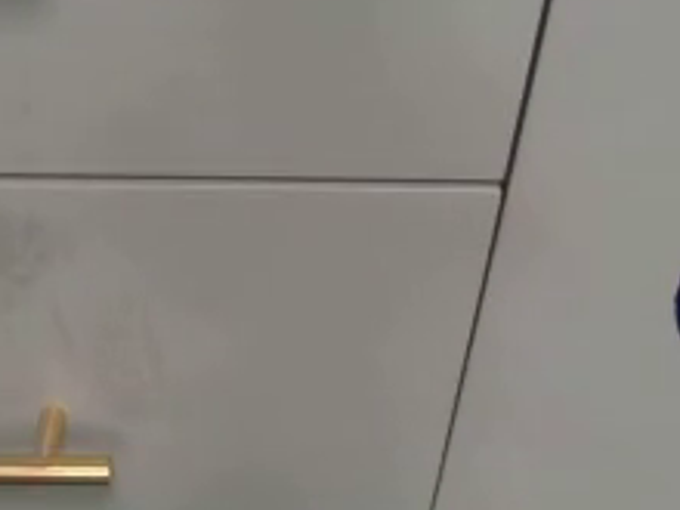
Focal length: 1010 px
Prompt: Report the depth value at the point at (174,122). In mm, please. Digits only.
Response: 287

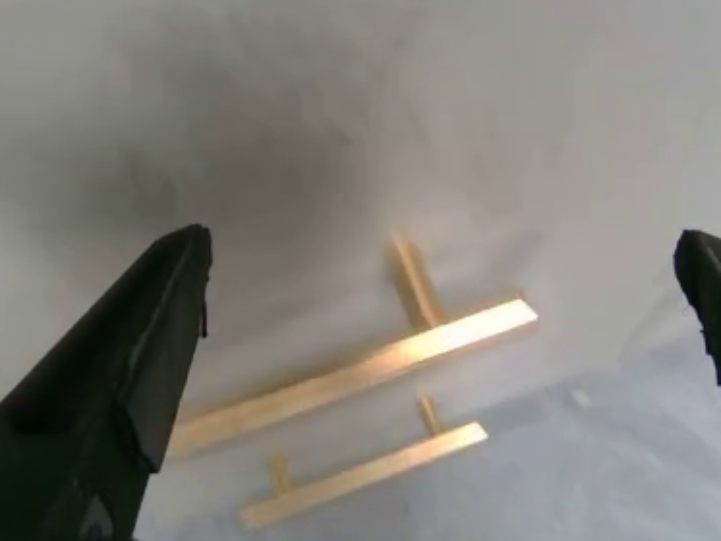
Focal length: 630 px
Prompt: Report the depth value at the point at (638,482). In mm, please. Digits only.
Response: 549

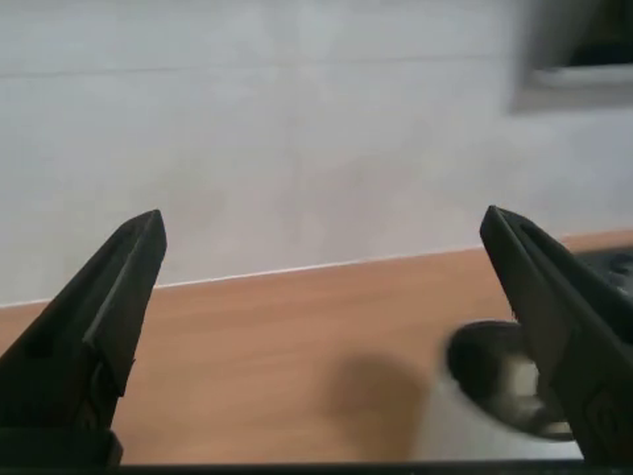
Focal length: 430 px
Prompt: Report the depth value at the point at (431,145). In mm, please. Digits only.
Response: 840

